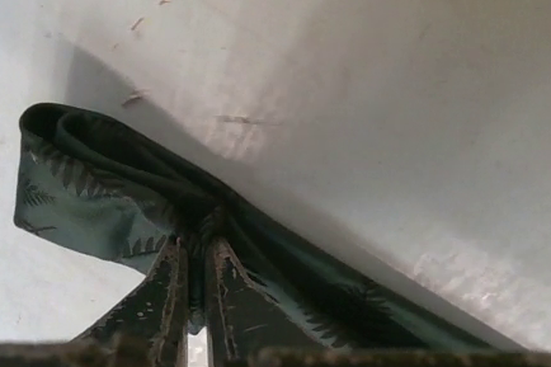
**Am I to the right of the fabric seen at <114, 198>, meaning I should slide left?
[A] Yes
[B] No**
[A]

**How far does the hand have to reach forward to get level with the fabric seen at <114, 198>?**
0.006 m

